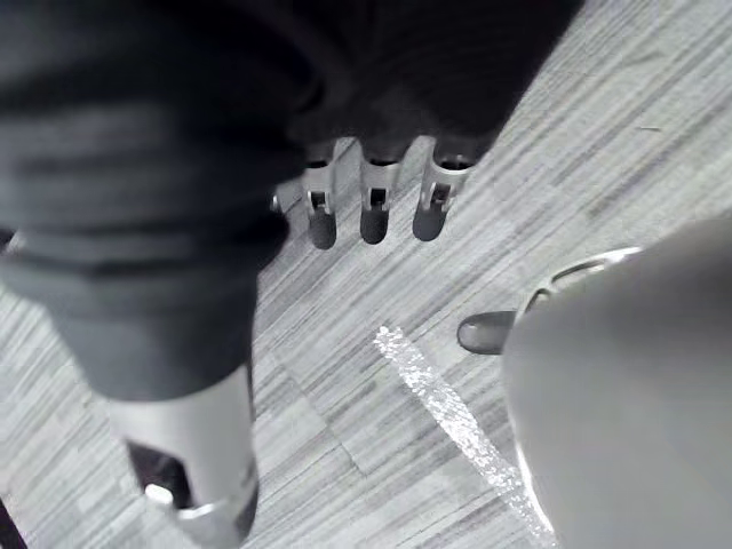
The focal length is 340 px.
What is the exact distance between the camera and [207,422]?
70mm

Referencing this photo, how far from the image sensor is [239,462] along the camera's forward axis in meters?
0.08

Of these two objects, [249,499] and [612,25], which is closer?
[249,499]

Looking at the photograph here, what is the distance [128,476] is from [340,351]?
0.67m

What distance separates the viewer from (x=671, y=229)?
0.47 metres

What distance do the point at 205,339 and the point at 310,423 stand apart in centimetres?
65.5

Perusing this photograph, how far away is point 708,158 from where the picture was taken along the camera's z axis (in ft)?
1.48

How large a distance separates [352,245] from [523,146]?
313 mm

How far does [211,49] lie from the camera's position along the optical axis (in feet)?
0.14

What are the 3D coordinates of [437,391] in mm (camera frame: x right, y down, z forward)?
(135, 176, 576)

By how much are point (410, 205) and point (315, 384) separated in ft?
1.23

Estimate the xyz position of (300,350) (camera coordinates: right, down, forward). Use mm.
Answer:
(-110, 124, 669)

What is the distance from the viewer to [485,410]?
55.0 centimetres

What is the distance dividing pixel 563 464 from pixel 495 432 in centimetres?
43.4

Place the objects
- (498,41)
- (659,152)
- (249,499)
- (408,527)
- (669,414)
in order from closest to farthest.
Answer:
1. (498,41)
2. (249,499)
3. (669,414)
4. (659,152)
5. (408,527)

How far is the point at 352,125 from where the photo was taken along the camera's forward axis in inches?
2.75

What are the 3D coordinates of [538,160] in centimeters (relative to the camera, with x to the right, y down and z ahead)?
(27.4, -19.1, 52.0)

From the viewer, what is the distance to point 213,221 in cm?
5.3

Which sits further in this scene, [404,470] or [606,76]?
[404,470]

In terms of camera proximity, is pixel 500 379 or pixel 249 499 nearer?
pixel 249 499

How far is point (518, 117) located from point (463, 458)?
0.55m

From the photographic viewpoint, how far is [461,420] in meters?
0.56

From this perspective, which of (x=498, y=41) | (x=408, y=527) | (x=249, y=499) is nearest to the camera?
(x=498, y=41)
